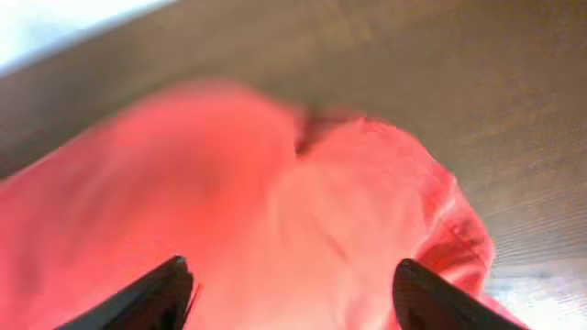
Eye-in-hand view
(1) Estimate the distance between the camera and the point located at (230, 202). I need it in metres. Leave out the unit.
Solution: 0.300
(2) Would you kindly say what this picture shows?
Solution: It shows a blurry close-up of a red cloth on a brownish surface, with the dark tips of a gripper at the bottom edge.
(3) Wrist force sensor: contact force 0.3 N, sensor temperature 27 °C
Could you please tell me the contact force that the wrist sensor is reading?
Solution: 0.3 N
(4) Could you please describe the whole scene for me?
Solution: A bright red, crumpled piece of cloth lies on a brownish surface, filling much of a blurry view. Two dark gripper tips show at the bottom edge, and there are pale areas in the upper left and lower right corners.
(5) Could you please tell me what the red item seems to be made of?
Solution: Soft fabric
